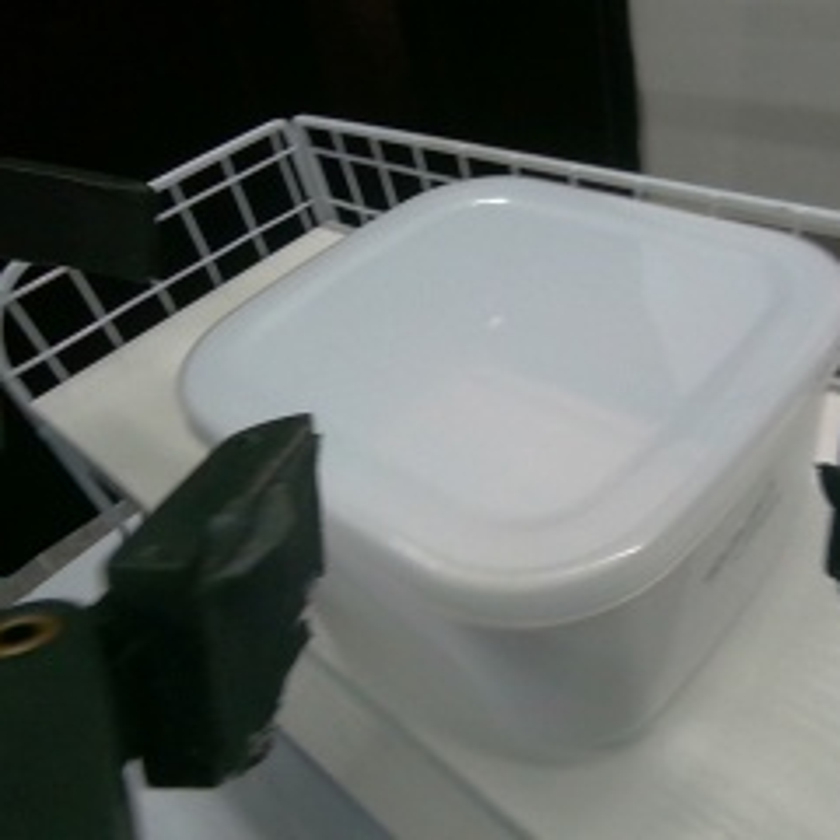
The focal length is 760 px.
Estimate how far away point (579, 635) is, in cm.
12.5
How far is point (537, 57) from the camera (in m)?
1.554
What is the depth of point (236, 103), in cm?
110.8
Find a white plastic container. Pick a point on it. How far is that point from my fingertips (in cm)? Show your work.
Where the fingertips would meet: at (573, 463), depth: about 11.2 cm
White plastic container: at (554, 351), depth: about 15.5 cm
Forward = object depth - fingertip depth = 15.5 - 11.2 = 4.3 cm
Right of the fingertips: about 0.0 cm
Down from the fingertips: about -2.0 cm
Straight-line distance = sqrt(forward^2 + right^2 + down^2) = sqrt(4.3^2 + 0.0^2 + (-2.0)^2) = 4.7 cm
